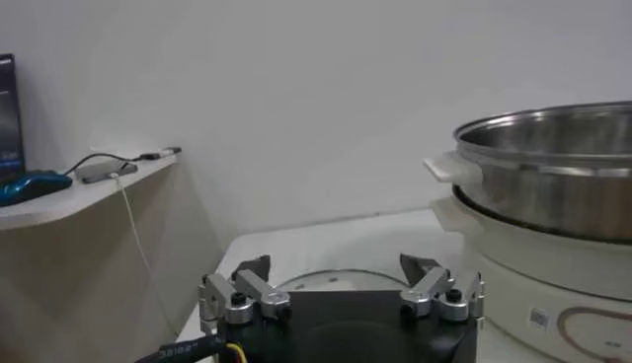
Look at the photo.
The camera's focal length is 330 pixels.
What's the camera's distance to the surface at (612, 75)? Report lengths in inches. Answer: 25
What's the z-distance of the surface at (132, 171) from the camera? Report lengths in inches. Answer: 22
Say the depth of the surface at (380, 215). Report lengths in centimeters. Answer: 75
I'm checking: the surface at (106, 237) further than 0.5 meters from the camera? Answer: Yep.
